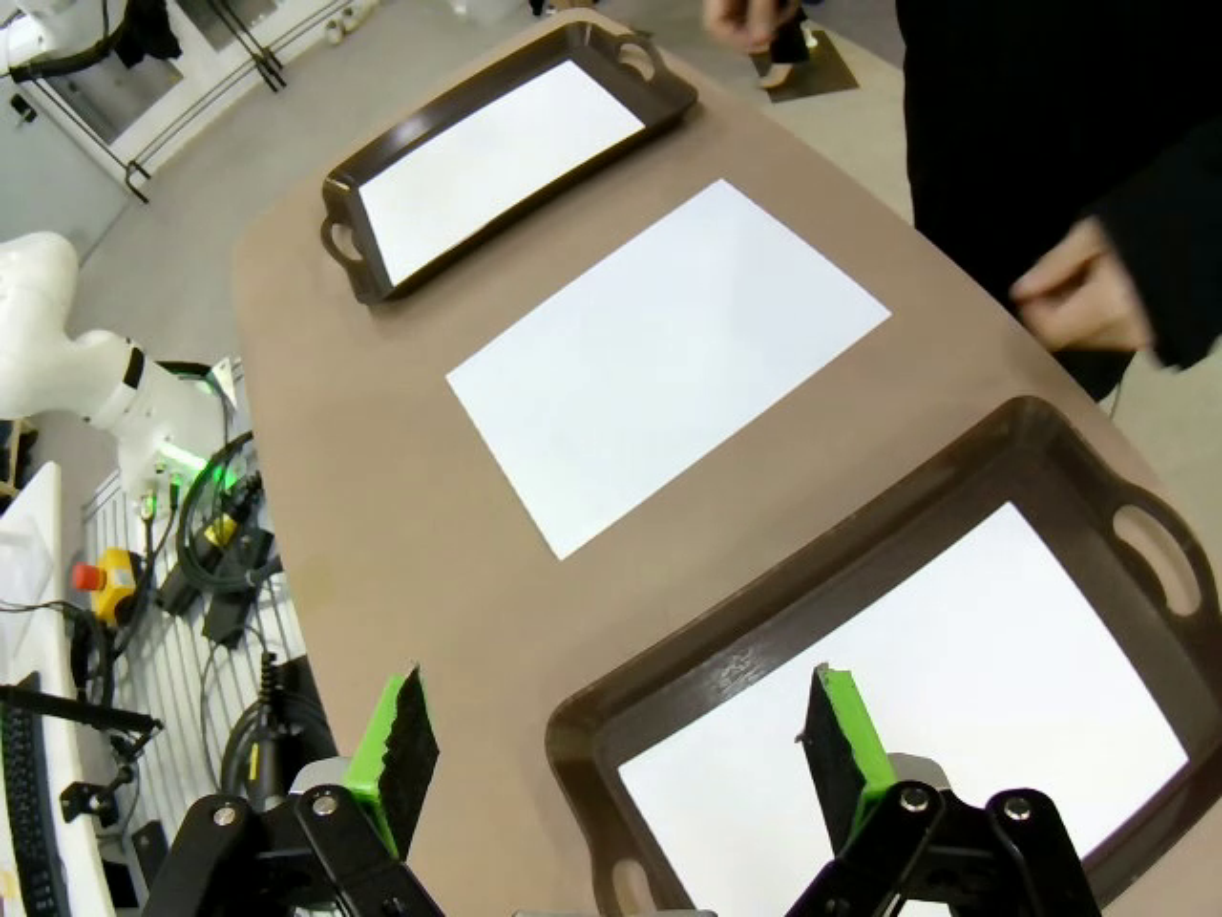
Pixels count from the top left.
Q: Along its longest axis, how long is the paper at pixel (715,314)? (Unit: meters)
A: approximately 0.301 m
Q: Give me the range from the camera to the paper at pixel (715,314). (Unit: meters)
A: approximately 0.520 m
